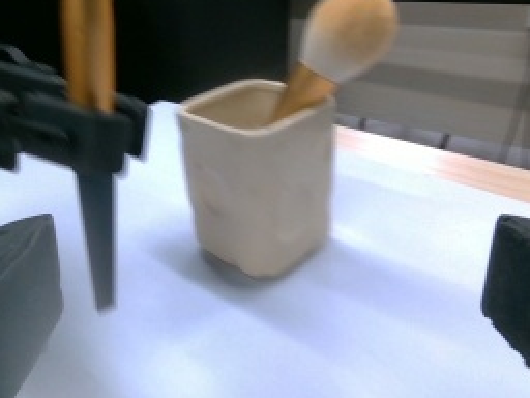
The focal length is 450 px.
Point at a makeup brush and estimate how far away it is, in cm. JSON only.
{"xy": [348, 34], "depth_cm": 24.0}
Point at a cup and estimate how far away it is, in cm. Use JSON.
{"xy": [257, 162], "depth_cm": 25.0}
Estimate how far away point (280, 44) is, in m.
1.379
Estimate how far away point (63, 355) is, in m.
0.261
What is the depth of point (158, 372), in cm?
24.5
